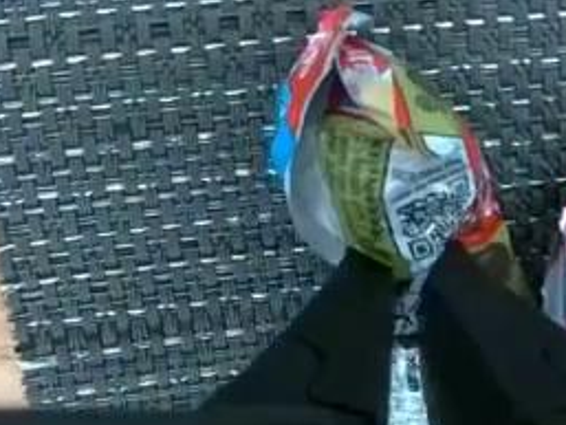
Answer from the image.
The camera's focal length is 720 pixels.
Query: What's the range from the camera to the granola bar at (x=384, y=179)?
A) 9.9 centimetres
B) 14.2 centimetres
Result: A
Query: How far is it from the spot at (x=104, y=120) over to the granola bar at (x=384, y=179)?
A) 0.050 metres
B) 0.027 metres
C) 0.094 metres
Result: A
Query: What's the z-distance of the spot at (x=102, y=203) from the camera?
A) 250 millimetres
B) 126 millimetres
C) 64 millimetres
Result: B
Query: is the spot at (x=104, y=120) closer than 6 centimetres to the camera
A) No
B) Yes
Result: A
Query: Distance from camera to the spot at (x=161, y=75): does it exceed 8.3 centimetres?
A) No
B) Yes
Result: B
